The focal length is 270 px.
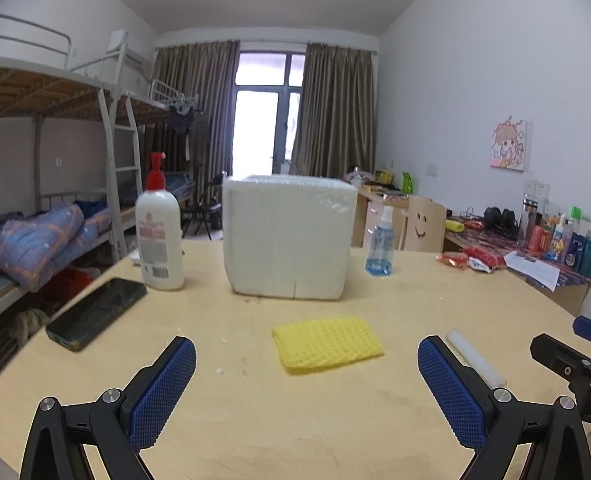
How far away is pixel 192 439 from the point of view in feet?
0.49

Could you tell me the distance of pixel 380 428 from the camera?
0.556ft

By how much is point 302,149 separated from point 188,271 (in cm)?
339.4

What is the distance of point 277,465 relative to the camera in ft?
0.45

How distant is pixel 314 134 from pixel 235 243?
11.434 feet

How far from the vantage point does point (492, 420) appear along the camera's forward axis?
1.91 inches

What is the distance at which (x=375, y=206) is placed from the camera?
74.88 inches

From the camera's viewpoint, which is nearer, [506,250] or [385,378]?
[385,378]

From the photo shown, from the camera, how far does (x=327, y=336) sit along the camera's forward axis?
272 millimetres

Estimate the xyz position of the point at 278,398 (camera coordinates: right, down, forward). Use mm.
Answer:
(-16, 135, 201)

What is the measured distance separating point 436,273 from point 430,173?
191.0 centimetres

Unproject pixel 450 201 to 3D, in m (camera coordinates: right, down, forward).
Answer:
(1.151, -0.306, 1.766)

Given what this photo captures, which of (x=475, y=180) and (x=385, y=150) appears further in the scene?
(x=385, y=150)

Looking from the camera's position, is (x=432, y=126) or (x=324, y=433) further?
(x=432, y=126)

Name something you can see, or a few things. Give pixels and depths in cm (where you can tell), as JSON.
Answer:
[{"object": "lotion pump bottle", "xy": [159, 230], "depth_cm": 33.7}, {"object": "white foam box", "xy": [288, 235], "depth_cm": 34.7}, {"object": "dark phone", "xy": [97, 306], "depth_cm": 27.7}, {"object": "yellow mesh sponge", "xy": [326, 342]}, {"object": "small blue spray bottle", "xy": [381, 243], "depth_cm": 46.7}, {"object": "bunk bed", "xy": [42, 199]}]

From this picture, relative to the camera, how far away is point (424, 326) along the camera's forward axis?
32.0 cm

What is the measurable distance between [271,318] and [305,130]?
11.656 ft

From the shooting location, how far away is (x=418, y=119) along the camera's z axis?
7.400ft
